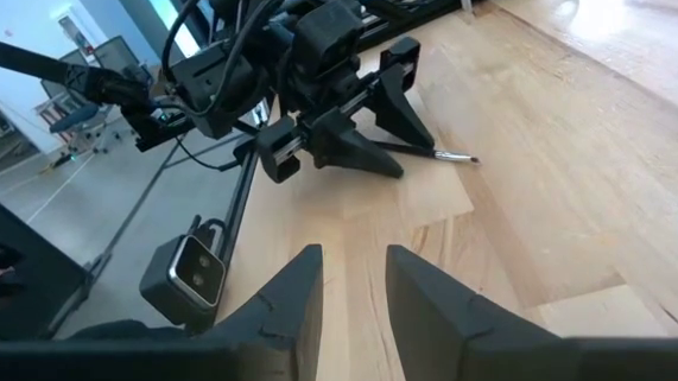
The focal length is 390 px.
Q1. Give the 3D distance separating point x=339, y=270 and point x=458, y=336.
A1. Estimated: 0.204 m.

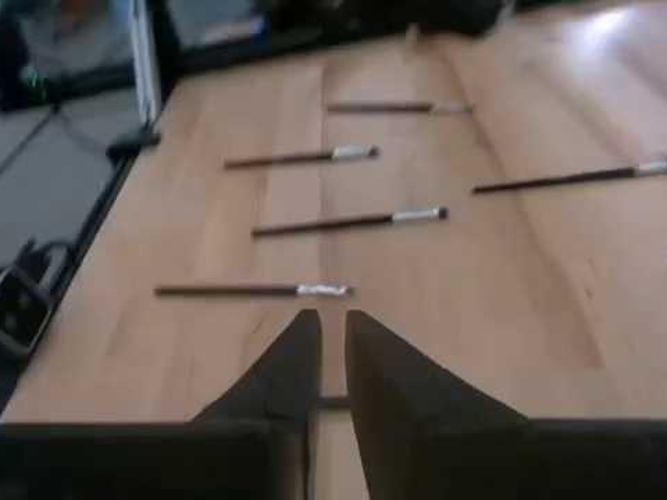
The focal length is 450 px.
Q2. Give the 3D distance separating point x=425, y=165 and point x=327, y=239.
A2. Estimated: 0.107 m.

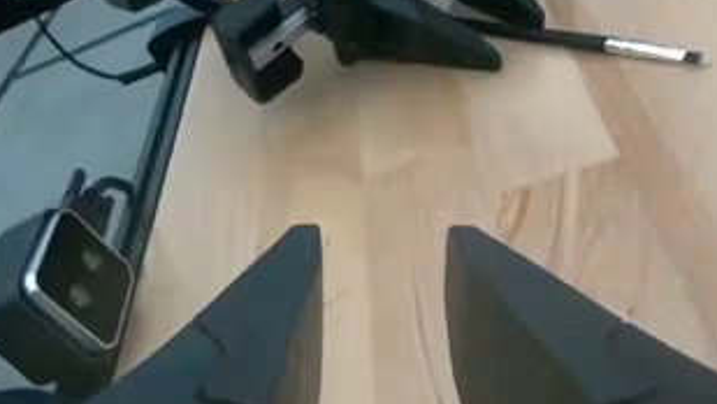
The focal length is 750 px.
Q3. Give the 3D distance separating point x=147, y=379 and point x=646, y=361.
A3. Estimated: 0.044 m.

